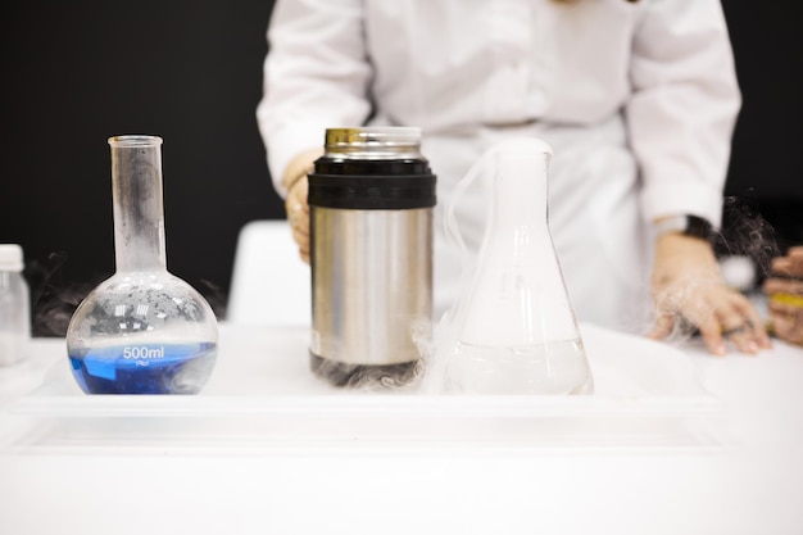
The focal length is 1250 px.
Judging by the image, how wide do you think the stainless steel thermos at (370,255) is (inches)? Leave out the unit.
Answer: 3.5
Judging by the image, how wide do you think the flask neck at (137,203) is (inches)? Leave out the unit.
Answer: 1.3
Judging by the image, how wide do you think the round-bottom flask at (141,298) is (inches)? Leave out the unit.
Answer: 3.4
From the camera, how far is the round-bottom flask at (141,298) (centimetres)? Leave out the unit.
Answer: 86.4
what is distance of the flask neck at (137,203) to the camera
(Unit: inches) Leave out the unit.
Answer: 34.0
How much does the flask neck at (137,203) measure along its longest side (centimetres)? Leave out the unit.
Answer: 9.3
